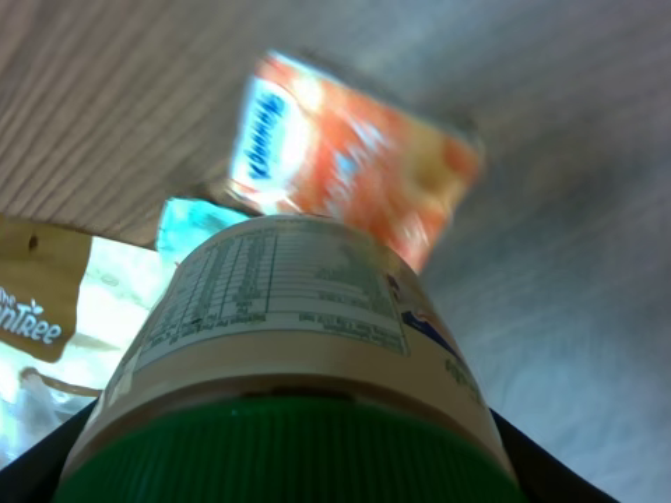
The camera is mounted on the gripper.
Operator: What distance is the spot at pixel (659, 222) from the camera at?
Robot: 157 millimetres
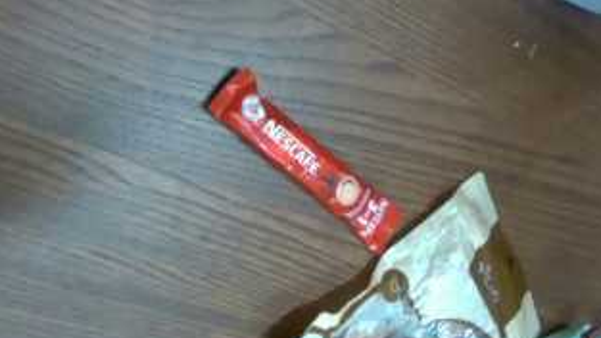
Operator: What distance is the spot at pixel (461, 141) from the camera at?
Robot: 454 millimetres
